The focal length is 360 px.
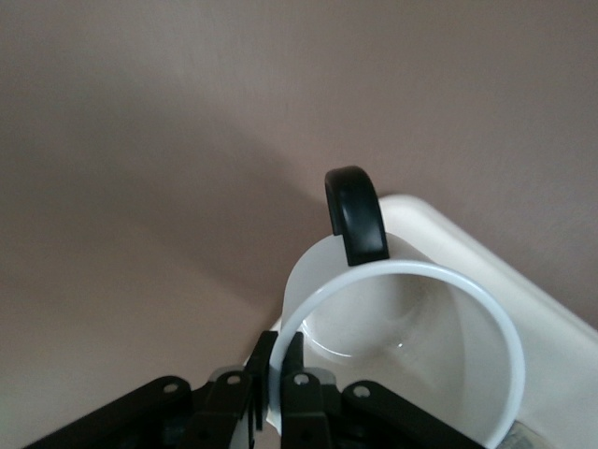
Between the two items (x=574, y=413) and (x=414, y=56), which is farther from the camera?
(x=574, y=413)

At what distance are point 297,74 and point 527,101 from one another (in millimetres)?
167

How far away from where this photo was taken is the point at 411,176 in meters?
0.274

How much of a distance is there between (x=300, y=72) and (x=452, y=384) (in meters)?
0.228

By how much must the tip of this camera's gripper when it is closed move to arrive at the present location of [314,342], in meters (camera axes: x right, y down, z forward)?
(0.018, 0.009, 0.062)

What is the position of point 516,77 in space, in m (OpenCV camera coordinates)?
(0.152, -0.107, 0.255)

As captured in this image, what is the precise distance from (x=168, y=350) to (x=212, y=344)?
0.042 m

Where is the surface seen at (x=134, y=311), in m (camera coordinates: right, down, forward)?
(-0.149, 0.074, 0.319)

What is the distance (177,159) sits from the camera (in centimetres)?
29.3

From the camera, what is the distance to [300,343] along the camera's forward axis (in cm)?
15.0

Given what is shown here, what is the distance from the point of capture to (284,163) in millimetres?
284

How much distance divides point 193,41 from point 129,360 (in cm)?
27.9

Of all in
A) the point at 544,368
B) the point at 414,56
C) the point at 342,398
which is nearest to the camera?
the point at 342,398

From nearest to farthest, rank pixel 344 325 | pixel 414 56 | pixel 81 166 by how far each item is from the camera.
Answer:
pixel 344 325, pixel 414 56, pixel 81 166

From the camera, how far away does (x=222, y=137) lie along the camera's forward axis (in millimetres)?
286

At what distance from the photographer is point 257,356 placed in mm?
138

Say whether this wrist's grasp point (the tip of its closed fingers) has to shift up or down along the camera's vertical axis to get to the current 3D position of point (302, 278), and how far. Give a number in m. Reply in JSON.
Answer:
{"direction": "up", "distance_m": 0.041}

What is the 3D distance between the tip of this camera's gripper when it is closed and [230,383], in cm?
5.0

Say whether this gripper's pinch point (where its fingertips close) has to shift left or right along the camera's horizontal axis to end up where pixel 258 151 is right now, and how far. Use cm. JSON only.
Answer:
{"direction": "left", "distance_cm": 2.4}

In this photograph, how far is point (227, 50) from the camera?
0.902 ft

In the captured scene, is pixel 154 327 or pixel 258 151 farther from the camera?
pixel 154 327

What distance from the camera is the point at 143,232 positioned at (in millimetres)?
306

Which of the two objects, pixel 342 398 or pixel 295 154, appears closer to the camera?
pixel 342 398

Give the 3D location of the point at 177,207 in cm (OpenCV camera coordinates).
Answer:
(-10.3, -1.7, 29.9)

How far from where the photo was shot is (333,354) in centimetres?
22.5

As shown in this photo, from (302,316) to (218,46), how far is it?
0.232 metres

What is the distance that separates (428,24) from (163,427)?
285 mm
